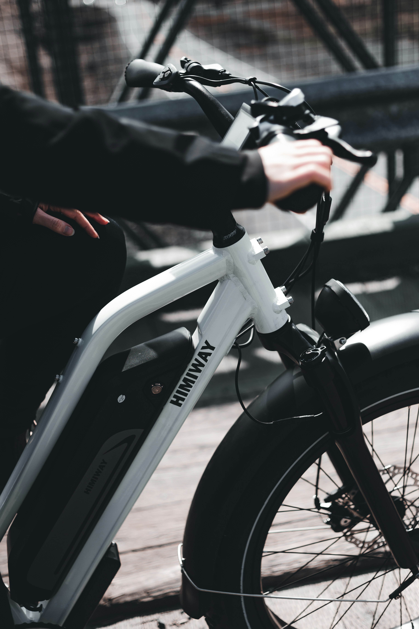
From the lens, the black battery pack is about 1.128m away.
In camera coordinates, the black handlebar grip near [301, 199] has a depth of 0.909m.
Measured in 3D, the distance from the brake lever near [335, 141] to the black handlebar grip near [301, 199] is 0.075m.
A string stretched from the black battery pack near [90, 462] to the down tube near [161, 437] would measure 0.108m.
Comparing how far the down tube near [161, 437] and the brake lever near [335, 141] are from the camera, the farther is the down tube.
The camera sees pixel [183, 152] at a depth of 0.883m.
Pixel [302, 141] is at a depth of 0.899m.
